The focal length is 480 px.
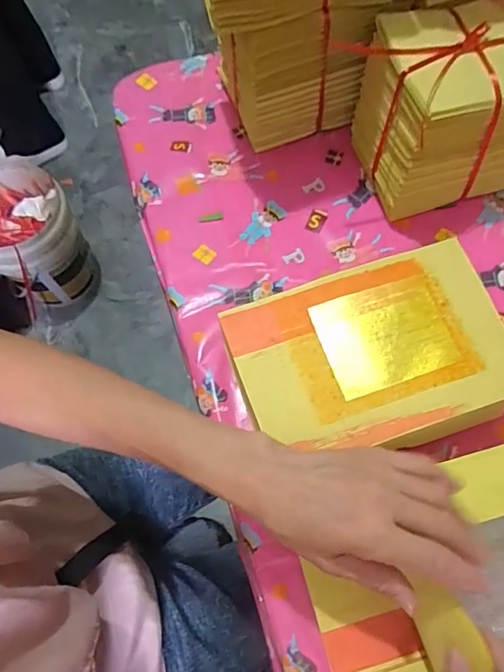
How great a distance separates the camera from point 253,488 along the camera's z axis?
28.2 centimetres

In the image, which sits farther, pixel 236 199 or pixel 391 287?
pixel 236 199

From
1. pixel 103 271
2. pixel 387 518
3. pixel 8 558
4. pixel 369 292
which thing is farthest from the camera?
pixel 103 271

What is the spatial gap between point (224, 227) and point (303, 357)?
0.204m

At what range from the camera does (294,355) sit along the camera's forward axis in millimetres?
401

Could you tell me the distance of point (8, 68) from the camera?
1.690 meters

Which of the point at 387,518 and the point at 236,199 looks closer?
the point at 387,518

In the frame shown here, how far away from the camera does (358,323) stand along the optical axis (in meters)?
0.407

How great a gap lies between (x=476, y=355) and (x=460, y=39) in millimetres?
278

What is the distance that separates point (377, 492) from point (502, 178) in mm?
418

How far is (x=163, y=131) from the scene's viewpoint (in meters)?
0.601

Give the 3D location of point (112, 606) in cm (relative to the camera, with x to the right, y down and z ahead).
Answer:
(-13.0, 26.0, 42.7)

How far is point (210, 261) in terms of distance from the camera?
52.8 cm

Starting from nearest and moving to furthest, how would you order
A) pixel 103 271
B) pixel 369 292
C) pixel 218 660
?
pixel 369 292, pixel 218 660, pixel 103 271

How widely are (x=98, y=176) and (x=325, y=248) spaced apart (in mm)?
1270

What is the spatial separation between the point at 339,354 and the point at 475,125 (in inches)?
9.52

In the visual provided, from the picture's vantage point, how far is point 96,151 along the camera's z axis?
63.56 inches

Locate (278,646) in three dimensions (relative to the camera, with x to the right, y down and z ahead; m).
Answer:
(0.022, 0.259, 0.356)

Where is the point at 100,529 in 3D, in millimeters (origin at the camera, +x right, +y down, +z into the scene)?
(-154, 205, 482)

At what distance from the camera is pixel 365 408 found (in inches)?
14.66

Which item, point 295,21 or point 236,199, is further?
point 236,199

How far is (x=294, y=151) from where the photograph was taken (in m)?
0.581

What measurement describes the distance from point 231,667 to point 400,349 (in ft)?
1.287
